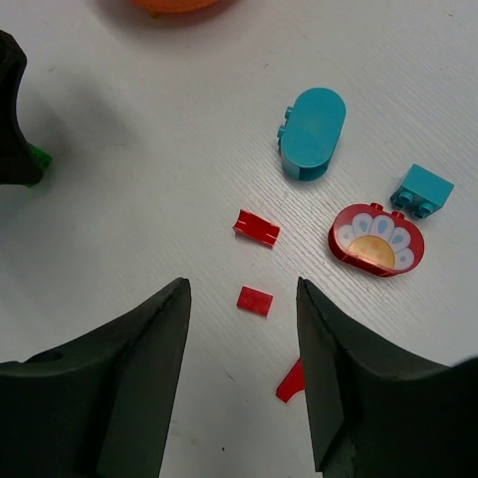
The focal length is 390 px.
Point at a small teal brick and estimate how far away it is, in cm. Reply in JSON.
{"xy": [423, 191], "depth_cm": 26.8}
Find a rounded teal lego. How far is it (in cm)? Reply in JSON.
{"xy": [309, 134], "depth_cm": 27.9}
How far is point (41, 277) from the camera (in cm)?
30.9
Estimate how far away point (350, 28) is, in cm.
32.5
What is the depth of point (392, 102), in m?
0.312
